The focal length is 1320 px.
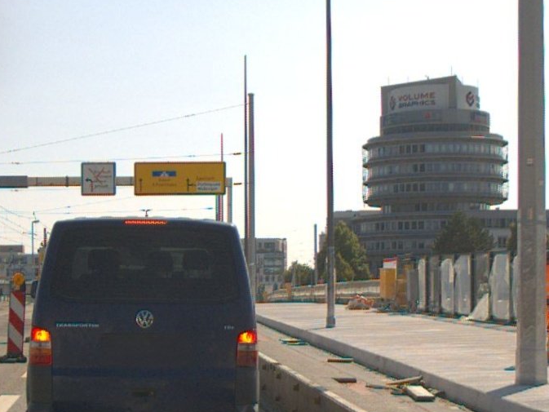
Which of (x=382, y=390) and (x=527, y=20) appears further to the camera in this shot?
(x=382, y=390)

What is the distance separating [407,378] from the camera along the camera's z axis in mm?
21390

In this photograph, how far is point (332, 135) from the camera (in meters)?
35.6

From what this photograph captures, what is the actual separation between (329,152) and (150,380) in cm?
2606

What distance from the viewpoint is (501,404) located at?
52.8 ft

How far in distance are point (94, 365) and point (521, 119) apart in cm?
930

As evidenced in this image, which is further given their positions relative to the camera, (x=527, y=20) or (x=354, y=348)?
(x=354, y=348)

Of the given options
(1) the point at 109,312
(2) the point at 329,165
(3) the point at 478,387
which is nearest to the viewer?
(1) the point at 109,312

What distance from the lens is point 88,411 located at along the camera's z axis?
9797 mm

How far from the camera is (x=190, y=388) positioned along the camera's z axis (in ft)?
32.4

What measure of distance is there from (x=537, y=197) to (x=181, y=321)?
28.5 feet

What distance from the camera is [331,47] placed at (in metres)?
35.8

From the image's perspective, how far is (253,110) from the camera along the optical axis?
63.2 meters

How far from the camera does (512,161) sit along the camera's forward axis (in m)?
17.7

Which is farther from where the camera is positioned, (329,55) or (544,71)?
(329,55)

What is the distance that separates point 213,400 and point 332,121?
85.6 ft

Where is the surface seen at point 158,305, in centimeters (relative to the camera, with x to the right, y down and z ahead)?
(-87, 71, 992)

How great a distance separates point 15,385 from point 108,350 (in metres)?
8.67

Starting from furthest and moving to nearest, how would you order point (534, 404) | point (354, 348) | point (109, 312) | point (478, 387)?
1. point (354, 348)
2. point (478, 387)
3. point (534, 404)
4. point (109, 312)

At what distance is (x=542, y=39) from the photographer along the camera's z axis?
17.7m

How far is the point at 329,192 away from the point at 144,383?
25.9m

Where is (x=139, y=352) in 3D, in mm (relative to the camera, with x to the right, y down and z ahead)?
(-1018, 1061, 9906)

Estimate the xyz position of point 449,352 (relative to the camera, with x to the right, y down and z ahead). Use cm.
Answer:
(309, 248, 2350)
